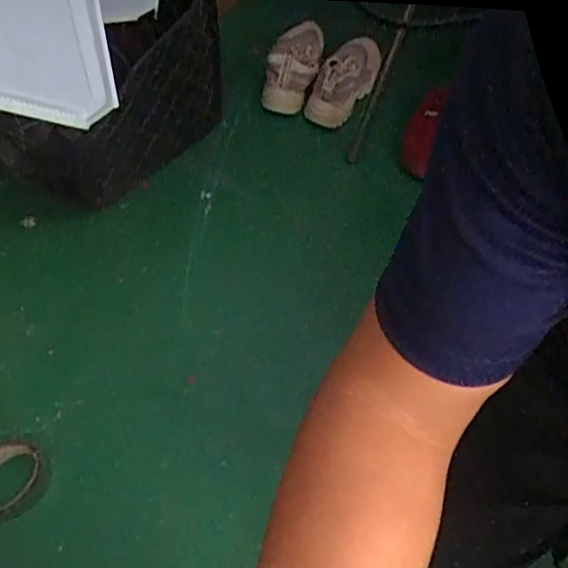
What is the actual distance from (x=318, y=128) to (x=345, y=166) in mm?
105

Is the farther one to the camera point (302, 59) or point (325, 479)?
point (302, 59)

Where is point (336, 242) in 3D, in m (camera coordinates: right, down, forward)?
(0.105, -0.084, 1.127)

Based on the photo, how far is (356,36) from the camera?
115.9cm

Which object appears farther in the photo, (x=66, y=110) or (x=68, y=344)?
(x=68, y=344)

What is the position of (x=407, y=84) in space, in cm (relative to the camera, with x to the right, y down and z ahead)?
(22.0, -35.7, 99.9)

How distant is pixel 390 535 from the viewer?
284 mm

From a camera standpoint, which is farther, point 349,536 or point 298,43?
point 298,43

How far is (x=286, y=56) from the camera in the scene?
1.073 metres

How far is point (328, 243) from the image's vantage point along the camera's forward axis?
1.145m

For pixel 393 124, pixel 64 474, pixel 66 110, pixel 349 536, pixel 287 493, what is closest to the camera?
pixel 349 536

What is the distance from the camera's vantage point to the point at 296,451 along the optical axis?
1.047 feet

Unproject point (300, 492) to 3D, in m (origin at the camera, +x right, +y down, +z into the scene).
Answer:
(0.009, 0.112, 0.299)

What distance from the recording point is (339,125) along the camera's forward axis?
1105 millimetres

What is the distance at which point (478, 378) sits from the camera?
11.29 inches

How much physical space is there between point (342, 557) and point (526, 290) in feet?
0.511

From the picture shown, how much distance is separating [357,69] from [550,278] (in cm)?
98.3

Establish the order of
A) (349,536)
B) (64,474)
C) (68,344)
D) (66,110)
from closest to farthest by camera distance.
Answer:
(349,536)
(66,110)
(64,474)
(68,344)

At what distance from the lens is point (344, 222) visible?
105.9cm

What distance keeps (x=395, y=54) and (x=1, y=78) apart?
0.738 metres

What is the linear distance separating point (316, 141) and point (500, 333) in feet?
2.834

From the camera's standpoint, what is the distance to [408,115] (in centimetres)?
102.7

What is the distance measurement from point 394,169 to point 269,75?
296 mm
